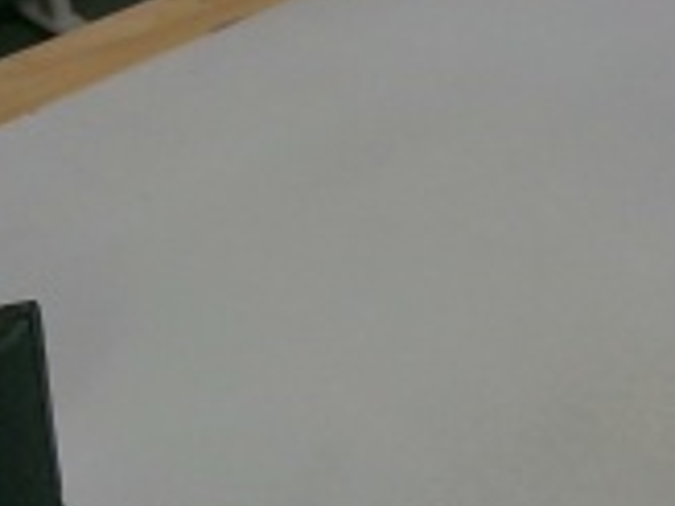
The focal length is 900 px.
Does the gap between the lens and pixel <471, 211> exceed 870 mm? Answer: No.
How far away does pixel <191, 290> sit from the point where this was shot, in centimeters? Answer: 33.9
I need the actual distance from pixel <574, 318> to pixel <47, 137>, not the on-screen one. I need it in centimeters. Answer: 25.1
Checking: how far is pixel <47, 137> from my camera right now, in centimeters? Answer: 42.1
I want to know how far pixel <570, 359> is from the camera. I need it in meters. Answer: 0.304
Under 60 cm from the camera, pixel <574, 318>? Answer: Yes.
